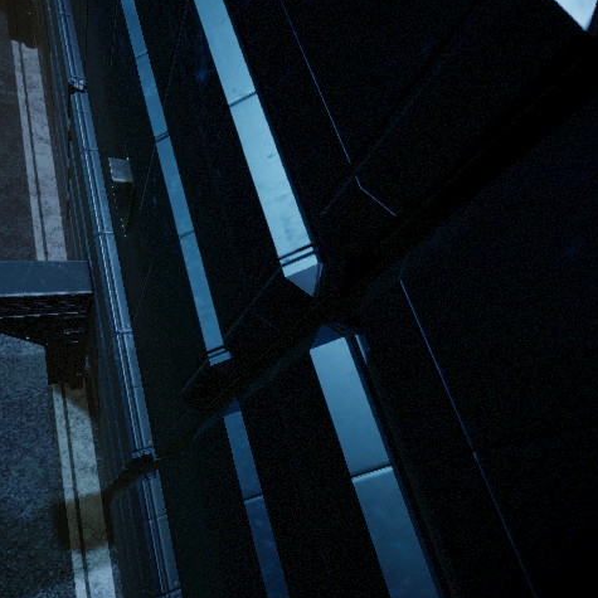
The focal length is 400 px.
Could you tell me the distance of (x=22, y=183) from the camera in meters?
11.8

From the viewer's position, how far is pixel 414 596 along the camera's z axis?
1.03 m

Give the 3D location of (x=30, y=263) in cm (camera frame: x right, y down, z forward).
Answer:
(-393, -50, 595)

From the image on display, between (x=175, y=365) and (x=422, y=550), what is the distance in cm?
201

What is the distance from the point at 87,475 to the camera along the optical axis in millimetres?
9055

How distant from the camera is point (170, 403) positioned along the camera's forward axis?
371 centimetres

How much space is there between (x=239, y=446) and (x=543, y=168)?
1.72 metres

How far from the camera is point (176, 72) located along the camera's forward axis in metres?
2.23

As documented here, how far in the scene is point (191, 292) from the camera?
89.9 inches

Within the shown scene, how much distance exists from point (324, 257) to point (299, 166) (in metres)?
0.41

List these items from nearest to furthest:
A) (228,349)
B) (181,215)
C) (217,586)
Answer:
(228,349) < (181,215) < (217,586)

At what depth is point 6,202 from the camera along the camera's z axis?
11.3 meters

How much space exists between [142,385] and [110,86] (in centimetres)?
354

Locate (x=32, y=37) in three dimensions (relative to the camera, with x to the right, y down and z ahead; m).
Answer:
(-8.85, -8.60, 14.01)

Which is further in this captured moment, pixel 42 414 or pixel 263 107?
pixel 42 414

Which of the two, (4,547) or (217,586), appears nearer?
(217,586)

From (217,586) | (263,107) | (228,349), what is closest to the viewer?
(263,107)

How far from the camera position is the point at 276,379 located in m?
1.52

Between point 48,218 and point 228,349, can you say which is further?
point 48,218

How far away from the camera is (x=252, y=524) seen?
1.82 metres

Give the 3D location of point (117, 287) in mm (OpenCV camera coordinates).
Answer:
(-2401, -133, 5350)

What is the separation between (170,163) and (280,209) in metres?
1.41

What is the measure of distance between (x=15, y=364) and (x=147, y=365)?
7252mm
